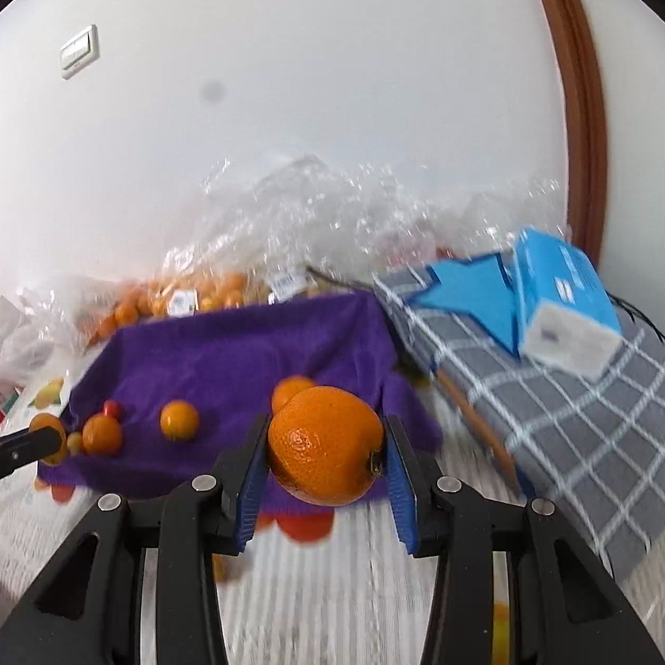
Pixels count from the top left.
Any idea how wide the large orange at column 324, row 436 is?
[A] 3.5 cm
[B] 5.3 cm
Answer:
[A] 3.5 cm
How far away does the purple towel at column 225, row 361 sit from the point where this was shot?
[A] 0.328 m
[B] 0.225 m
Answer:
[A] 0.328 m
